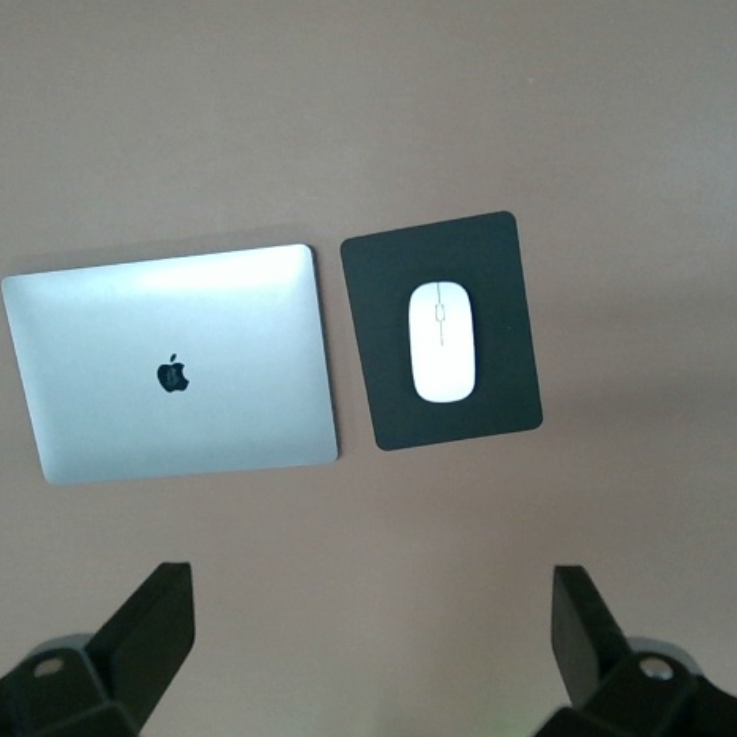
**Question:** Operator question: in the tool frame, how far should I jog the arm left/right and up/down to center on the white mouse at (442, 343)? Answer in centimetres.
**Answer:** Right: 3.9 cm, then up: 4.7 cm.

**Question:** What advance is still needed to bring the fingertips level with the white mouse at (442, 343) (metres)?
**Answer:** Around 0.406 m.

